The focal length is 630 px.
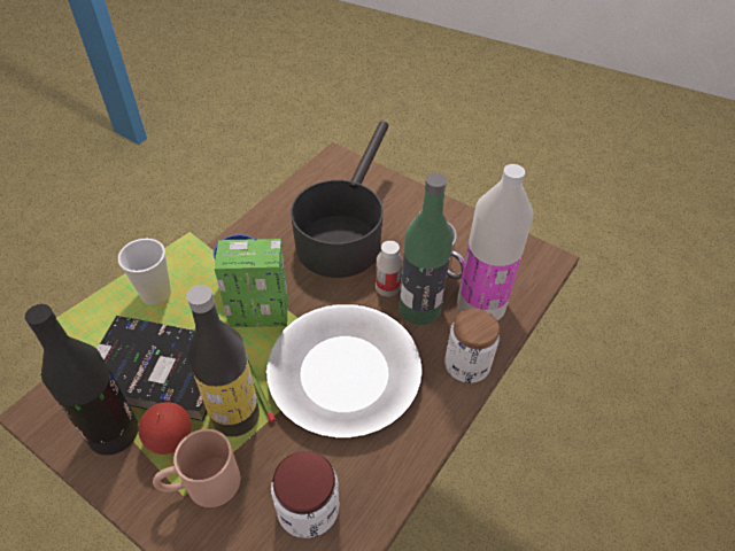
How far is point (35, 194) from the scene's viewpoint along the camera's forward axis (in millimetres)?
2574

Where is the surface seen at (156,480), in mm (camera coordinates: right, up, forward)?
(-284, -276, 850)

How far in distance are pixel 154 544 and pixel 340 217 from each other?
67.9 cm

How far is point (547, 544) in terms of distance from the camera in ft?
5.602

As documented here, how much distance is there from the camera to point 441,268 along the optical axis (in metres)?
1.003

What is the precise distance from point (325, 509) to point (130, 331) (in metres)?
0.464

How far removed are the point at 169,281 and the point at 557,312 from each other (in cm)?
150.3

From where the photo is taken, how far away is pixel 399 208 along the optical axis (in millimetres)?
1301

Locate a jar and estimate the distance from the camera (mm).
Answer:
[472,344], 953 mm

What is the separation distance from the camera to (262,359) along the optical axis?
105.7 centimetres

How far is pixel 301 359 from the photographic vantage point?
3.449 feet

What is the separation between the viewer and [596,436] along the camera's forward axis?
1.915 m

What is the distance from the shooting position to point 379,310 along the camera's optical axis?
3.702 ft

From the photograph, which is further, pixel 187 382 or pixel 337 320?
pixel 337 320

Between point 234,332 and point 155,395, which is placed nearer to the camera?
point 234,332

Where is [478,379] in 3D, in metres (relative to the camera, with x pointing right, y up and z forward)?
(0.180, -0.169, 1.024)

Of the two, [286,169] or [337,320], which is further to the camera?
[286,169]

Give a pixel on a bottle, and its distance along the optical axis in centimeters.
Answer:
(388, 270), 109.4 centimeters

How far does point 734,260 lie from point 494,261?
1847 millimetres

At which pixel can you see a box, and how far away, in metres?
[252,282], 1.009 metres
